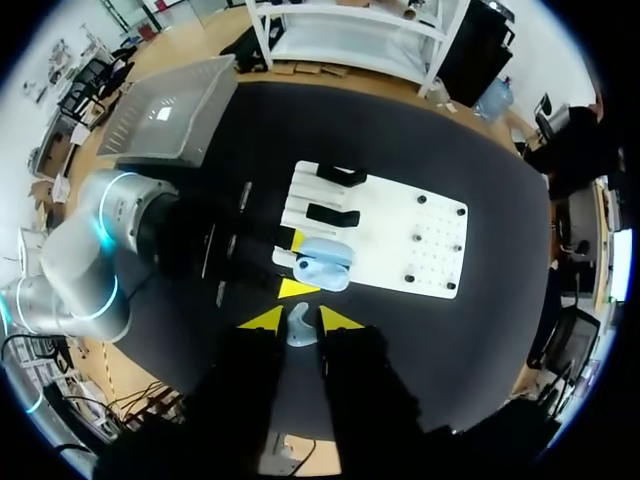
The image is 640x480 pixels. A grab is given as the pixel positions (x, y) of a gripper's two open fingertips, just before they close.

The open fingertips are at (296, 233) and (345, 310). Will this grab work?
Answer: No

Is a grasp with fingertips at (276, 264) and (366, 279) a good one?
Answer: Yes

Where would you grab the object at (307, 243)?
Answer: [[265, 254], [272, 215]]

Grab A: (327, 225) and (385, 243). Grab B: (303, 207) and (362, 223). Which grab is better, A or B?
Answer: B

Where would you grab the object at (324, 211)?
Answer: [[304, 206], [361, 225]]

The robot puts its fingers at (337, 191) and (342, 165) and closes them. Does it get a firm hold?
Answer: Yes

